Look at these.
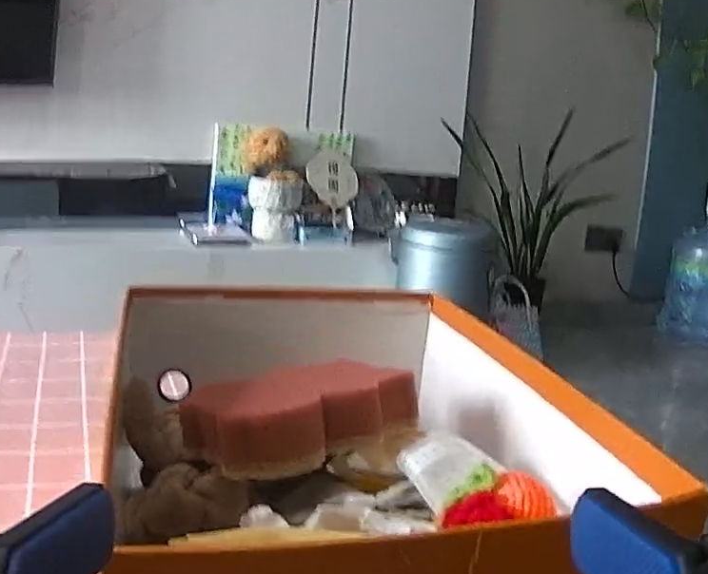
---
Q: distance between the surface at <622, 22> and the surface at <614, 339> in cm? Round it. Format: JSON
{"value_cm": 109}
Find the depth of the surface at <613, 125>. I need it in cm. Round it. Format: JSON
{"value_cm": 230}
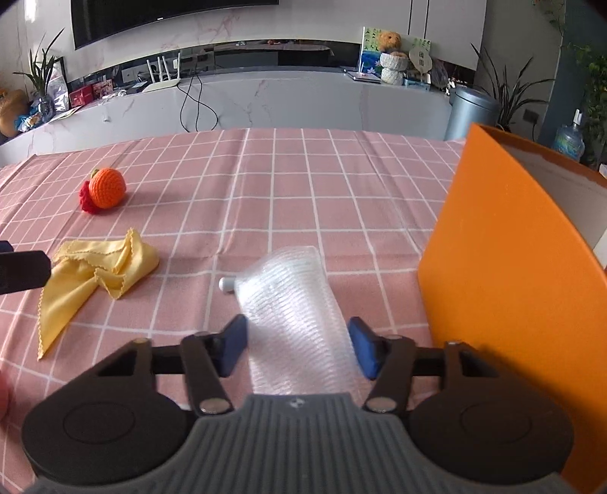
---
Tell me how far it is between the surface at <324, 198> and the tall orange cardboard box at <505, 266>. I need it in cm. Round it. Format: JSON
{"value_cm": 18}
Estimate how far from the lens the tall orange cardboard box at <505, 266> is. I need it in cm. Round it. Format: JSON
{"value_cm": 10}
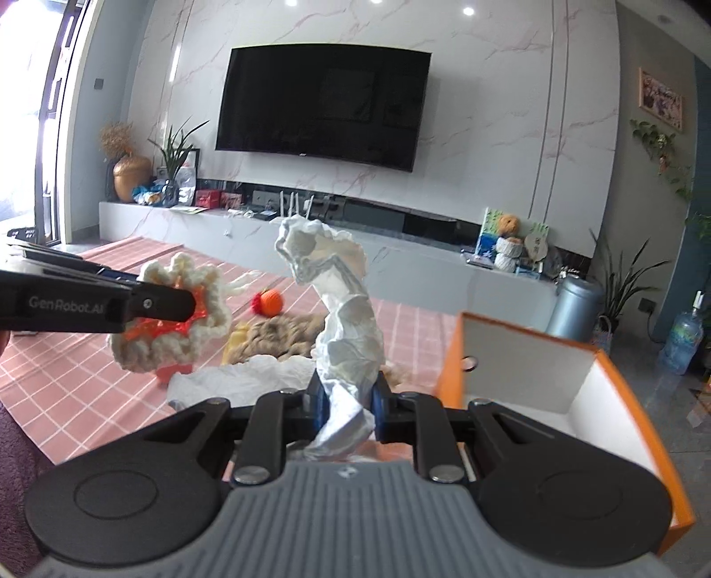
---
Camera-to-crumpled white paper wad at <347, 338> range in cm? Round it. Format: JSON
{"value_cm": 12}
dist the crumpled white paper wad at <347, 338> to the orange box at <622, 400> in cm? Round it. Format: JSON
{"value_cm": 35}
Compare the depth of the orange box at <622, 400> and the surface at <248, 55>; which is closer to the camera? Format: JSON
{"value": "orange box at <622, 400>"}
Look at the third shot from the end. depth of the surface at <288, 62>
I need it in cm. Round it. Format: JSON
{"value_cm": 190}
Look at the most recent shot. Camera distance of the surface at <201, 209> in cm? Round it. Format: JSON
{"value_cm": 192}
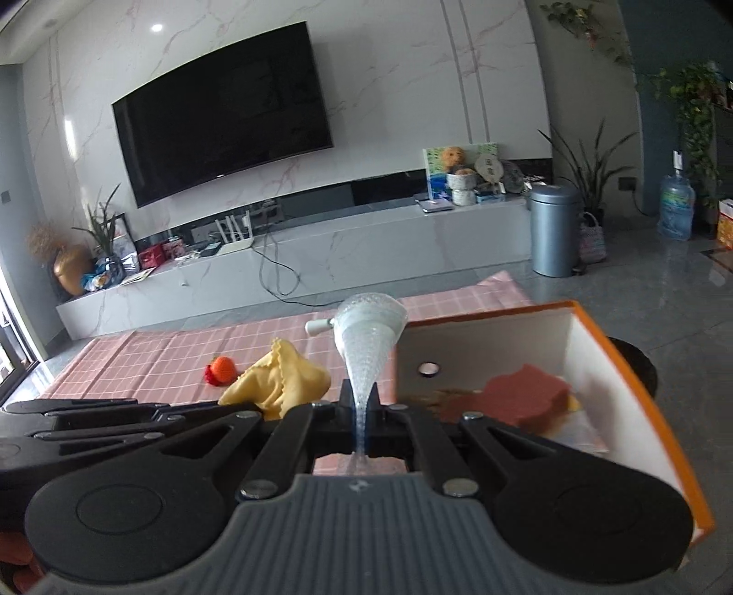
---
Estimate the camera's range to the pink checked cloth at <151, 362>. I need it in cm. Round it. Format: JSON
{"value_cm": 63}
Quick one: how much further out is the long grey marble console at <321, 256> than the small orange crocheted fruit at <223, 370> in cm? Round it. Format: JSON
{"value_cm": 113}
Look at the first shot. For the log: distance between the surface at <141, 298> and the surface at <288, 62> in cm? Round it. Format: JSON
{"value_cm": 159}
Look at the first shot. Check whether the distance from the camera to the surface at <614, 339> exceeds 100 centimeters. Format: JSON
{"value": true}
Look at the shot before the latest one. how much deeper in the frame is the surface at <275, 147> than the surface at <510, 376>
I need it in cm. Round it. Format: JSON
{"value_cm": 134}
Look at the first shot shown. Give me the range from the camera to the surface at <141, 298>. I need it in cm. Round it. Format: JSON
{"value_cm": 44}
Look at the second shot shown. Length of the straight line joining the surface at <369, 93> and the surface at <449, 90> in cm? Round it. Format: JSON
{"value_cm": 46}
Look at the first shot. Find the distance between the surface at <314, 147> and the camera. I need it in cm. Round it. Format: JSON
{"value_cm": 195}
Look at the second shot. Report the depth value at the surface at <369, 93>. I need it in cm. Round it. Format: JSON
{"value_cm": 117}
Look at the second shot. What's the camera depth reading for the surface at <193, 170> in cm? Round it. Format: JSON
{"value_cm": 29}
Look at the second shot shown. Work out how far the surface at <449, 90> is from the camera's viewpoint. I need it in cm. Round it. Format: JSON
{"value_cm": 114}
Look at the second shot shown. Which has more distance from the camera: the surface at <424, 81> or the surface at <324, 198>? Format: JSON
{"value": "surface at <424, 81>"}
